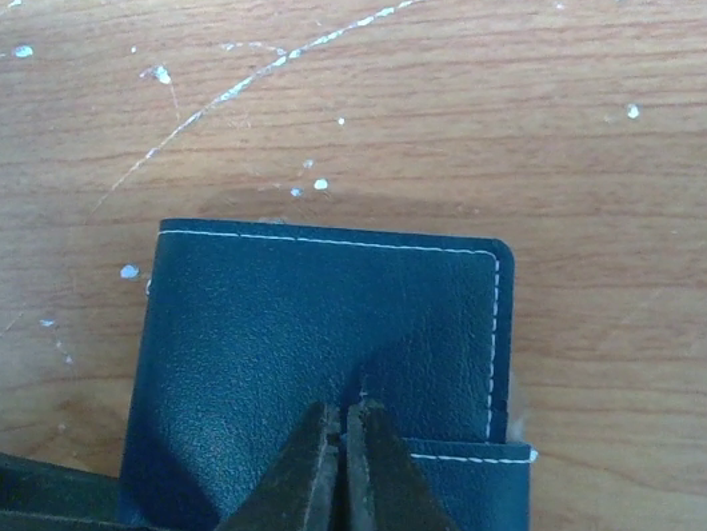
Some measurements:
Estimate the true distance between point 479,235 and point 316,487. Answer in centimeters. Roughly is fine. It comes to 7 centimetres.
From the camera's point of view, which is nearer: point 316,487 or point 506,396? point 316,487
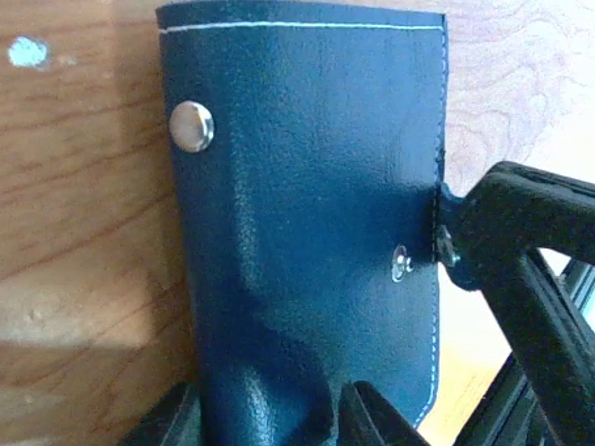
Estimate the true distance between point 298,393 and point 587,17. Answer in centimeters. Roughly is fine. It comes to 33 centimetres.
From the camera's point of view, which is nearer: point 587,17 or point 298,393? point 298,393
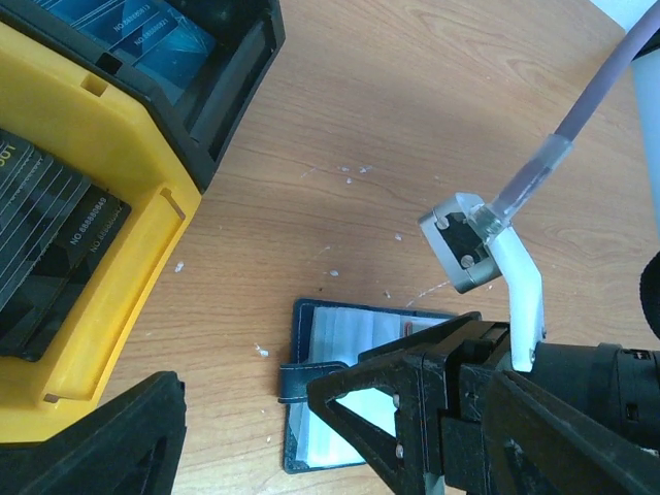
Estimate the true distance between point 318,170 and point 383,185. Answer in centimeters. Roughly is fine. It comes to 6 centimetres.
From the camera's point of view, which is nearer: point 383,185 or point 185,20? point 185,20
